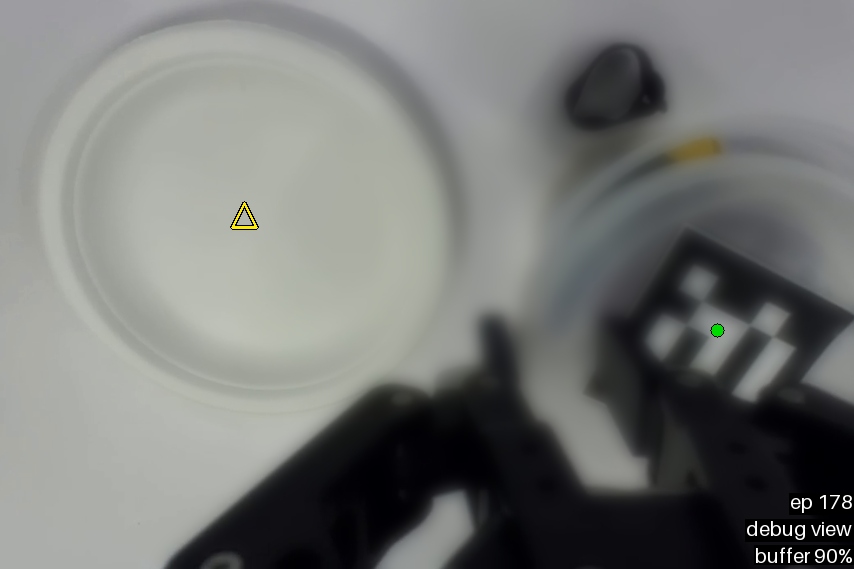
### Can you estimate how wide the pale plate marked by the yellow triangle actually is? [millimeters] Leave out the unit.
148

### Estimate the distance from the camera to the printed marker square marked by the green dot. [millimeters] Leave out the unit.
170

